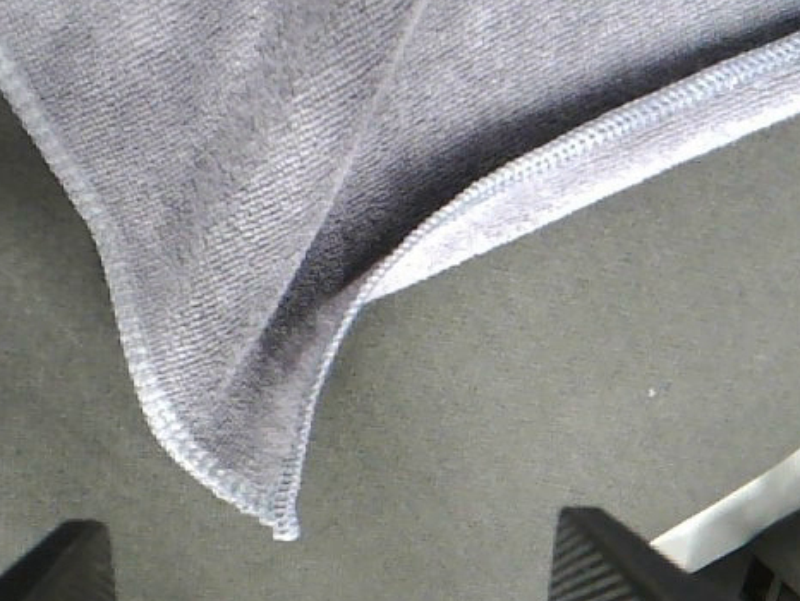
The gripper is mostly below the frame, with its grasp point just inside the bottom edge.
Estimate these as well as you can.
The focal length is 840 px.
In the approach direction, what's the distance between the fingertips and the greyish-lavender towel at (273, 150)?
Still 3.2 inches.
